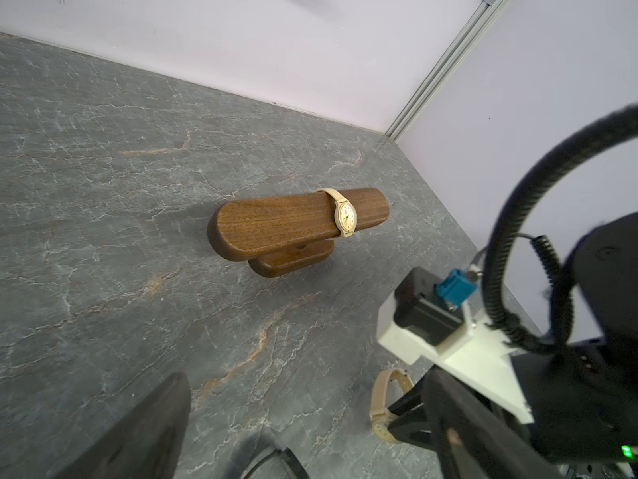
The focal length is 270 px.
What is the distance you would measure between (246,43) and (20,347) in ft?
1.71

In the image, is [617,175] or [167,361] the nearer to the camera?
[167,361]

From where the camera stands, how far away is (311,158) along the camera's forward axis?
0.52 metres

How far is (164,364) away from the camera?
0.21 metres

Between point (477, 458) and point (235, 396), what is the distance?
0.20 metres

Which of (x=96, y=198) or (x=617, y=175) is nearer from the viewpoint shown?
(x=96, y=198)

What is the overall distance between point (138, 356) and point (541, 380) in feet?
0.88

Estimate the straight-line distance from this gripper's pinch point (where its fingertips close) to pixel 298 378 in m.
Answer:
0.18

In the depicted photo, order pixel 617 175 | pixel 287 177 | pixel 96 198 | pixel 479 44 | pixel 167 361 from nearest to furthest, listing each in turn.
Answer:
pixel 167 361 < pixel 96 198 < pixel 287 177 < pixel 617 175 < pixel 479 44

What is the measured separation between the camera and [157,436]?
2.95 inches

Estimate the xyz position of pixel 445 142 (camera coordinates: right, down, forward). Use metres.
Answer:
(0.347, -0.251, 0.765)

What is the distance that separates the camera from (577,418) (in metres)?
0.14

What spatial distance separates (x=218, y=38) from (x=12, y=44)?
275 mm

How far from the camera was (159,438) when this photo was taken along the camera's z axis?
0.248 feet

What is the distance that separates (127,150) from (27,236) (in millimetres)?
141

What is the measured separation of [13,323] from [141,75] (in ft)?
1.22

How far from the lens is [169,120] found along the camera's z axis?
1.226 feet

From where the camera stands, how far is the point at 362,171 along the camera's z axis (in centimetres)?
59.7

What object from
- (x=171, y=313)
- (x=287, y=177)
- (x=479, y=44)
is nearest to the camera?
(x=171, y=313)

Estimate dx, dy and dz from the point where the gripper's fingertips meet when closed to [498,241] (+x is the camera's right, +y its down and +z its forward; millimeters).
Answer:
(91, -48, 39)

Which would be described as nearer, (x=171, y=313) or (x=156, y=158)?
(x=171, y=313)

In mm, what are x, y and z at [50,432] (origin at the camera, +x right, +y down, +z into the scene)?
(-170, 114, 160)

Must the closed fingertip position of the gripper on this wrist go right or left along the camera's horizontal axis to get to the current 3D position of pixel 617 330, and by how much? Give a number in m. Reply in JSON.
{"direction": "right", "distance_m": 0.125}

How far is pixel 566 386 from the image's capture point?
14.6cm

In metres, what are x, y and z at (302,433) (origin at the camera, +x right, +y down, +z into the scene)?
(-0.015, 0.160, 0.238)

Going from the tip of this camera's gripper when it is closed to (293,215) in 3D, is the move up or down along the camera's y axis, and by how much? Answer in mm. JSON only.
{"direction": "up", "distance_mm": 71}

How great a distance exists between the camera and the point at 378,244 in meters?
0.47
